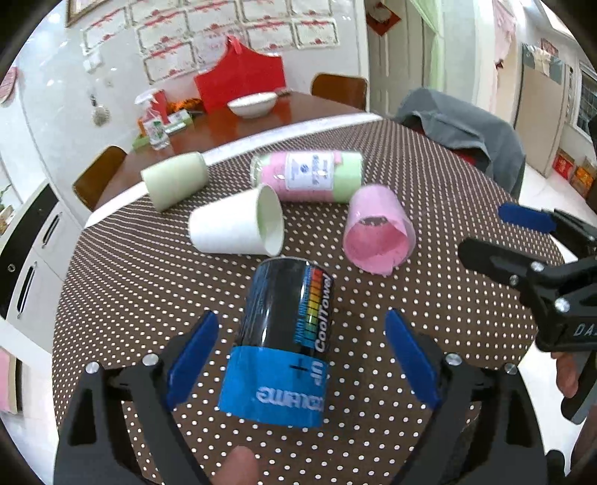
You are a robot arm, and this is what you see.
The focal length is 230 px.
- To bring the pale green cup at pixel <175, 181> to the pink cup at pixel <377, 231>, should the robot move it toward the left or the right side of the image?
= right
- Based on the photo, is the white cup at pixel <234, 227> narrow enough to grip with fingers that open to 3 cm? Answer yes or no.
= No.
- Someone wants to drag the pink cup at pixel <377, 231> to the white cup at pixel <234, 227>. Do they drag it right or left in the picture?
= left
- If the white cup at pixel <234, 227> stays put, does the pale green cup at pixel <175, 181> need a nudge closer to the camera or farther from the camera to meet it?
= closer
